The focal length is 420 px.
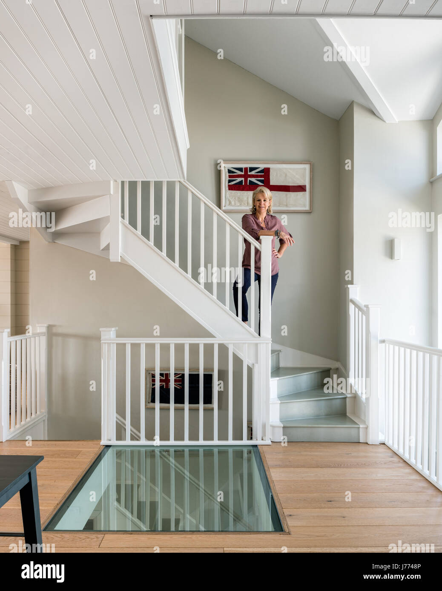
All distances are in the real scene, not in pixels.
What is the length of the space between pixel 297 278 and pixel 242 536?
9.99ft

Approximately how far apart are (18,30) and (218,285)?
323 centimetres

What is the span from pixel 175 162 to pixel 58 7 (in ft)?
5.56

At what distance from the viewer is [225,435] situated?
4.64 m

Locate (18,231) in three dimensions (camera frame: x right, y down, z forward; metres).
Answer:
(-2.79, -0.88, 5.84)

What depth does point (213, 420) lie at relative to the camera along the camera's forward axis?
15.7ft

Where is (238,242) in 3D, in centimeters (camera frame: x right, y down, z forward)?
(19, -56, 448)

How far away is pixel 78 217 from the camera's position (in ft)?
12.9

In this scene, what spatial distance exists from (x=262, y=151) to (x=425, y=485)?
354 centimetres

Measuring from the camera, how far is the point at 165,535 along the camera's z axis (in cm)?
211

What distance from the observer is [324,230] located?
4668 millimetres

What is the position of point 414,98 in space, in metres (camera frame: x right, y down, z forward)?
(1.77, -1.79, 3.87)

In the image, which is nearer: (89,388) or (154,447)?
(154,447)

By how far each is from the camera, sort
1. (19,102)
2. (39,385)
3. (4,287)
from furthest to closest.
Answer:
(4,287) → (39,385) → (19,102)

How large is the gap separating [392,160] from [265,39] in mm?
1685

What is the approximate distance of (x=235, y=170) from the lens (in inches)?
183

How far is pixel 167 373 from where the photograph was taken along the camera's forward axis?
4.74 meters

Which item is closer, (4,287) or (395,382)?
(395,382)

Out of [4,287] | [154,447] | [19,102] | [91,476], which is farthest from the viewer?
[4,287]

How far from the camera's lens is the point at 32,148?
114 inches

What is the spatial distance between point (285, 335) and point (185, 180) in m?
2.04

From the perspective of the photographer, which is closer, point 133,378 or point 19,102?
point 19,102

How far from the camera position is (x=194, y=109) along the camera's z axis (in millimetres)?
4703
